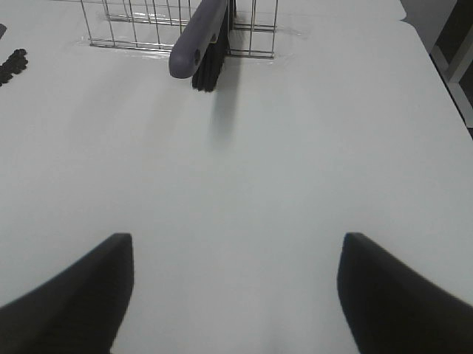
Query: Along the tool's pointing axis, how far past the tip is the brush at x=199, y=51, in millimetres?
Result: 302 millimetres
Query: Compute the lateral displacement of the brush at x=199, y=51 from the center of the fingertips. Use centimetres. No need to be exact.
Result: 3 centimetres to the left
